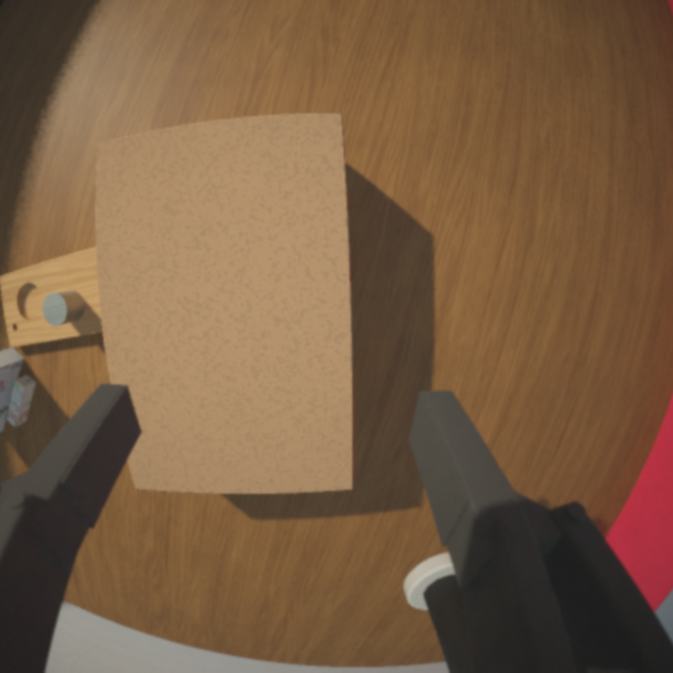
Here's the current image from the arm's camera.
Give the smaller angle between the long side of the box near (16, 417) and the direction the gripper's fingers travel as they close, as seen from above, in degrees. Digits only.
58
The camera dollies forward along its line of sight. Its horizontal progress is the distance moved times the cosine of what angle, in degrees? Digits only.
78
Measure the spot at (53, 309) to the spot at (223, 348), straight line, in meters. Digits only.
0.156
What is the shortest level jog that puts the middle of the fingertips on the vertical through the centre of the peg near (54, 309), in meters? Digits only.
0.187
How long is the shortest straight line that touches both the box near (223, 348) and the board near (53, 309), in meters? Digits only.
0.029
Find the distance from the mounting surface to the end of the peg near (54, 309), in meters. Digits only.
0.027
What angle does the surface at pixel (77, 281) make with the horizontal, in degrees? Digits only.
0
